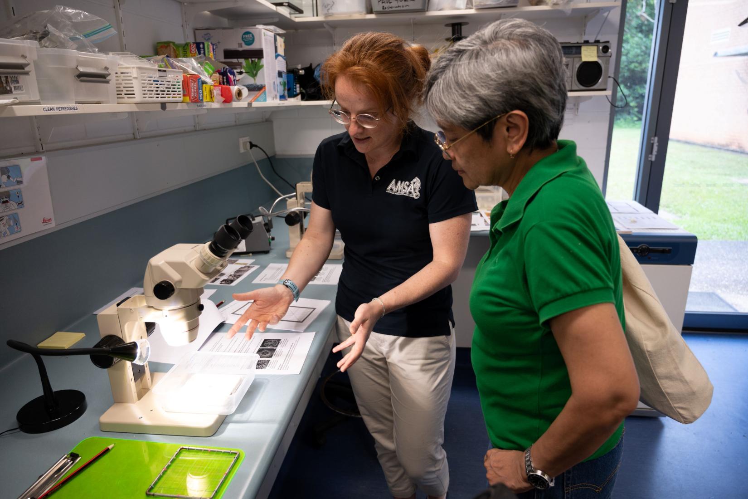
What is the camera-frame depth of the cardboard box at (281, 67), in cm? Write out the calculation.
Edges: (279, 35), (283, 100)
Real size parallel to the image plane ≈ 33.1 cm
Size in the image = √((283 - 279)² + (100 - 35)²) = 65 px
Focal length ≈ 480 px
Depth = focal length · real size / size in the image = 480 · 33.1 / 65 = 244.4 cm
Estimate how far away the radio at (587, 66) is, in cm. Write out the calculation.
Edges: (563, 55), (611, 55)
Real size parallel to the image plane ≈ 26.5 cm
Size in the image = 611 - 563 = 48 px
Depth = focal length · real size / size in the image = 480 · 26.5 / 48 = 265.0 cm
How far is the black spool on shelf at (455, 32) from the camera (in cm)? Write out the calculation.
Edges: (445, 24), (467, 24)
Real size parallel to the image plane ≈ 12.7 cm
Size in the image = 467 - 445 = 22 px
Depth = focal length · real size / size in the image = 480 · 12.7 / 22 = 277.1 cm
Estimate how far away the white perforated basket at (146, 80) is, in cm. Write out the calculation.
Edges: (115, 77), (182, 77)
Real size parallel to the image plane ≈ 16.4 cm
Size in the image = 182 - 115 = 67 px
Depth = focal length · real size / size in the image = 480 · 16.4 / 67 = 117.5 cm
